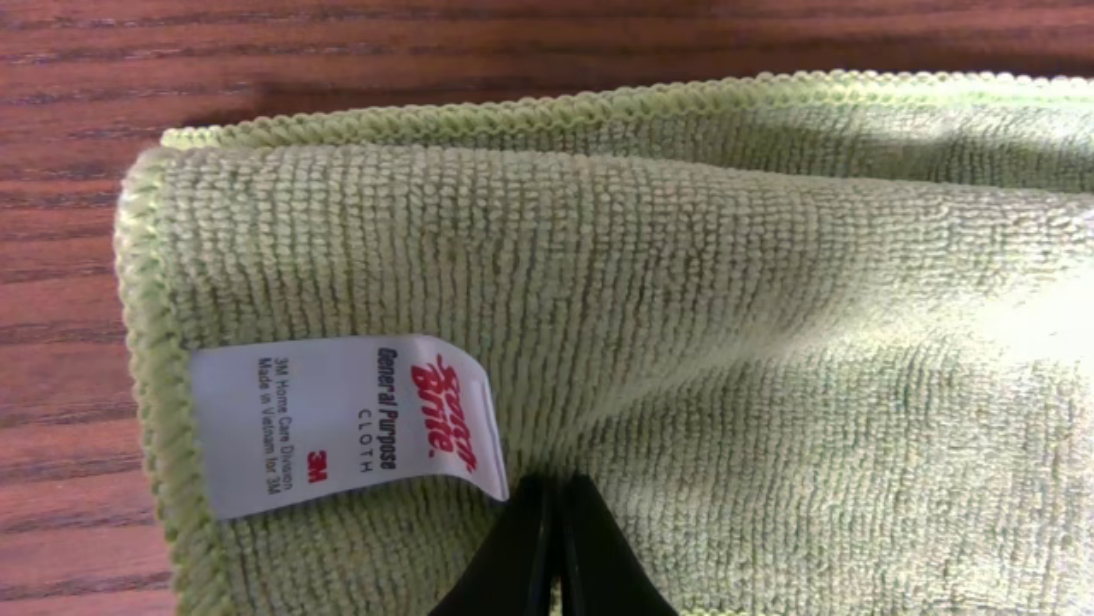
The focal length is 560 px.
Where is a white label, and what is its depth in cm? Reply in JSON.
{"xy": [342, 426], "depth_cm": 8.2}
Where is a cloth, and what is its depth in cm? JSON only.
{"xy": [718, 293], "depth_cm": 8.3}
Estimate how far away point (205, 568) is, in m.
0.080
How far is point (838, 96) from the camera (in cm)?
9.2
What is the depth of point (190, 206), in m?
0.074
